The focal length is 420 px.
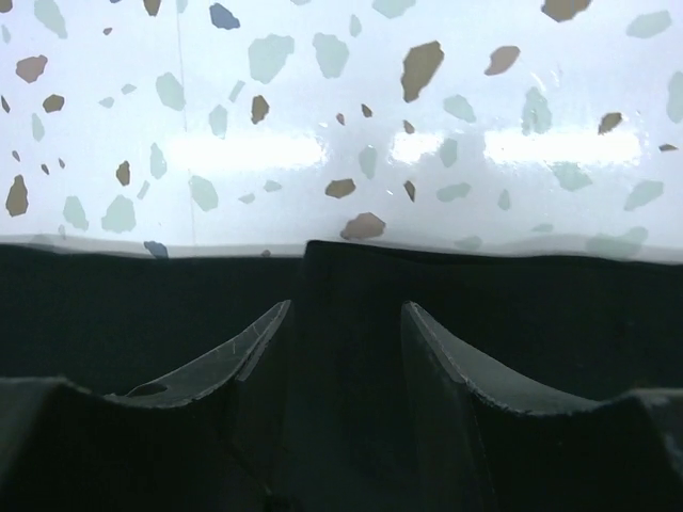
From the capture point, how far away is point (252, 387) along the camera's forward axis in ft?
0.295

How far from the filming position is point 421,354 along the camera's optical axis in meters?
0.116

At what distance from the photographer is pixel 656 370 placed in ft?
0.528

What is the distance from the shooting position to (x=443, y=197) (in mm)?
181

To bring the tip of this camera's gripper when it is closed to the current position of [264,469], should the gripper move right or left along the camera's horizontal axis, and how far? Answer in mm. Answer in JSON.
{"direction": "left", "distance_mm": 20}

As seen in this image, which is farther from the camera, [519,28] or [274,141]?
[274,141]

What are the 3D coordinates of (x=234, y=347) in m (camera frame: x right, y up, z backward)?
(-0.028, -0.020, -0.101)

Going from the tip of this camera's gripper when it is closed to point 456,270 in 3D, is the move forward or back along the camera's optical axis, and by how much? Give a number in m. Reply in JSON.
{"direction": "forward", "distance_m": 0.027}

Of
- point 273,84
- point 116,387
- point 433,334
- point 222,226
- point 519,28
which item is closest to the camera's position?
point 433,334

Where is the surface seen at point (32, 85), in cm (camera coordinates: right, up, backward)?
(-16.5, 9.2, -21.5)

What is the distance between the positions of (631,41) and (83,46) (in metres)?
0.242

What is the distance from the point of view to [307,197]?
0.195m

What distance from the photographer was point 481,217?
7.07 inches

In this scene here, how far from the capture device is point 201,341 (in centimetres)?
21.6

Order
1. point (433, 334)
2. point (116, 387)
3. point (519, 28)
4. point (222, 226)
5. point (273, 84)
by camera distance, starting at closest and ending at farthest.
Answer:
point (433, 334) → point (519, 28) → point (273, 84) → point (222, 226) → point (116, 387)

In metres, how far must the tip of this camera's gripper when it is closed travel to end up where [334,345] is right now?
0.044

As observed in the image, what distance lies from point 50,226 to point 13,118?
0.194 feet

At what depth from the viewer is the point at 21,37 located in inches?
8.29

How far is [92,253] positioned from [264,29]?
147 millimetres

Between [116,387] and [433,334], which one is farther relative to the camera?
[116,387]

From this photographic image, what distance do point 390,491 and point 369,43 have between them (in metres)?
0.199

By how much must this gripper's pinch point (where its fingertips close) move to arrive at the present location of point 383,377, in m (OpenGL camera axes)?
(0.016, -0.033, -0.038)

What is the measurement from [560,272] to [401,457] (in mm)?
106

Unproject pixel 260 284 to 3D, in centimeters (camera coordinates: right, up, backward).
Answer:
(-4.3, -1.0, -20.1)

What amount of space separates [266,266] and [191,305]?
0.047m

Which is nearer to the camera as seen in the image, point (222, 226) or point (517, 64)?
point (517, 64)

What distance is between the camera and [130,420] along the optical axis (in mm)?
44
